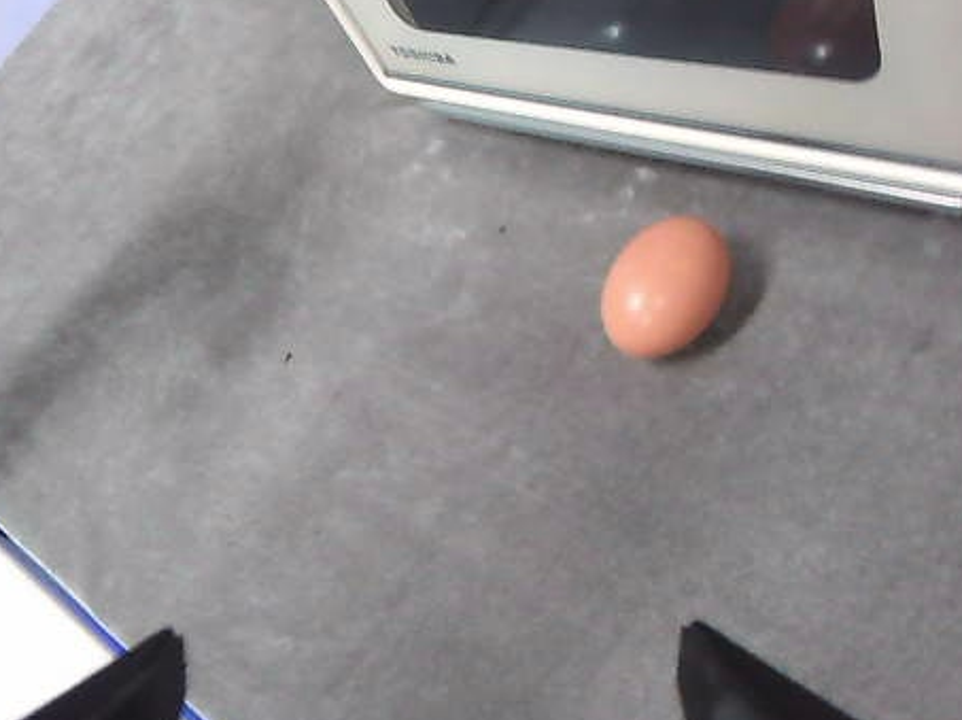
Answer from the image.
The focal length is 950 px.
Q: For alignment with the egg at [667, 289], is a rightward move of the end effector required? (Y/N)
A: Y.
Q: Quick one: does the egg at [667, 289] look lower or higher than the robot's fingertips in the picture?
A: Higher.
